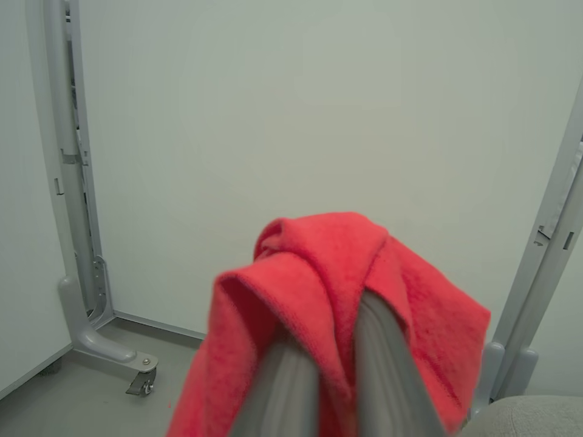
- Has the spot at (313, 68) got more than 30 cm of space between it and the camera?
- Yes.
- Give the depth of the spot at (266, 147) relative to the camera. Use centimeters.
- Along the camera's viewing axis, the spot at (266, 147) is 55.7 cm out.
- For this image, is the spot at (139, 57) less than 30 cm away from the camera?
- No.
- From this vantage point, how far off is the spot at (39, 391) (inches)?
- The range from the camera to the spot at (39, 391) is 25.1 in.
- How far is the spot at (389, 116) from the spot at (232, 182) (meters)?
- From the spot at (389, 116) to the spot at (232, 182) it is 0.319 m.
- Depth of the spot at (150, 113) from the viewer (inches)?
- The spot at (150, 113) is at a depth of 23.7 in.
